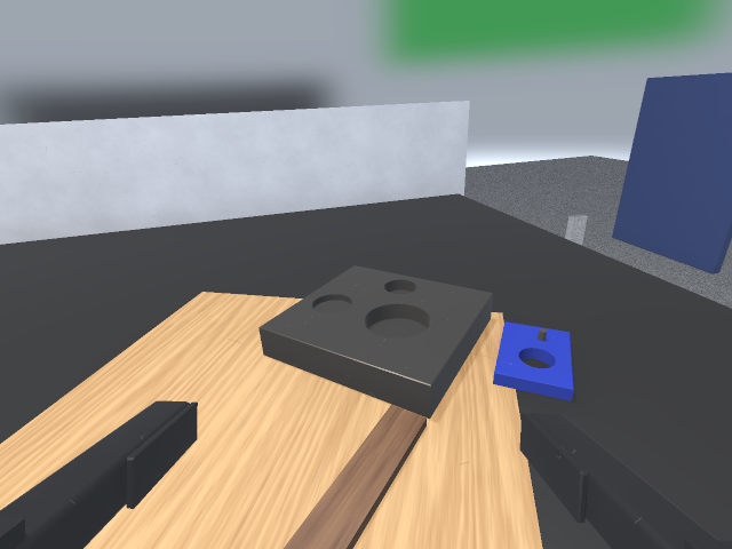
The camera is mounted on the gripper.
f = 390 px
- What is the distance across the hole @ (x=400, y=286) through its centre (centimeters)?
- 3 centimetres.
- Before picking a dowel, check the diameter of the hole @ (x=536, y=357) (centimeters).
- 2 centimetres.
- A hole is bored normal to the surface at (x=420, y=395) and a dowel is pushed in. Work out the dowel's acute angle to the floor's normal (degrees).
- 90°.
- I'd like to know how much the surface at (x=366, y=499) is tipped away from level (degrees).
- 0°.
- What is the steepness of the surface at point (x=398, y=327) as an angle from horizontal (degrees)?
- 0°.
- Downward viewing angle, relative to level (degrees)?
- 24°.
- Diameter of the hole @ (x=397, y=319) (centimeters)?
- 5 centimetres.
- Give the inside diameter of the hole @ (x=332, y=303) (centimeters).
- 3 centimetres.
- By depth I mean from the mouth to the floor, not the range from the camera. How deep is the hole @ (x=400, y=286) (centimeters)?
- 1 centimetre.
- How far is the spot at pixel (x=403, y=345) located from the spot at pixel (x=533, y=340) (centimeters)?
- 10 centimetres.
